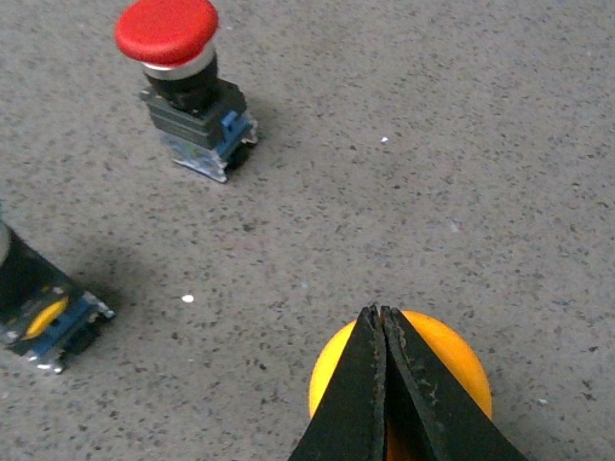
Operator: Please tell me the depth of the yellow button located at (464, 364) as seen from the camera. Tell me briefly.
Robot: Depth: 10.1 cm.
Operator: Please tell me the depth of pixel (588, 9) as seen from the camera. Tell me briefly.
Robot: Depth: 27.4 cm.
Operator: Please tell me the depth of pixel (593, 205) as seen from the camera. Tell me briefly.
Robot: Depth: 20.8 cm.
